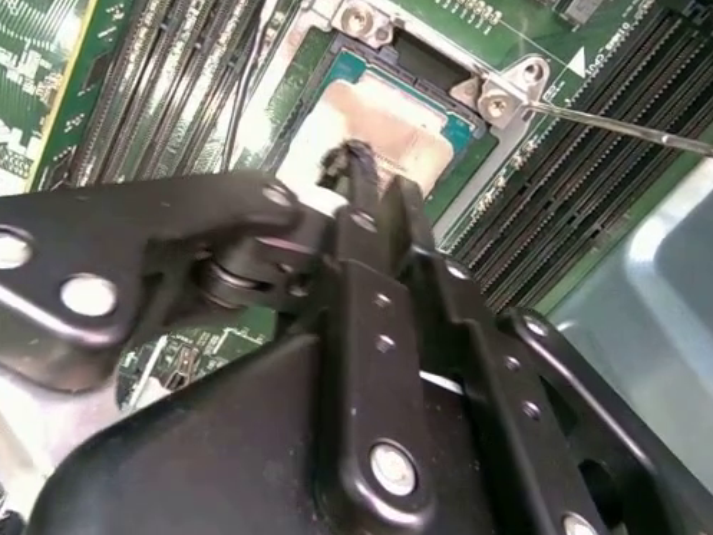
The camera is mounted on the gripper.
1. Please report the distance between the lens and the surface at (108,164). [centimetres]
Maybe 17.0 centimetres.
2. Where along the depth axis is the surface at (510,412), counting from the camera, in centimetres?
That's 8.7 centimetres.
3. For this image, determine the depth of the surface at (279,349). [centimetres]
Around 8.5 centimetres.
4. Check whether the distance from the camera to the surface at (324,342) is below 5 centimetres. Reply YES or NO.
NO
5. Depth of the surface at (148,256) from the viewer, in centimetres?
The depth is 8.4 centimetres.
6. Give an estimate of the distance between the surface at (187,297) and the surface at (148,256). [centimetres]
My estimate is 2.4 centimetres.
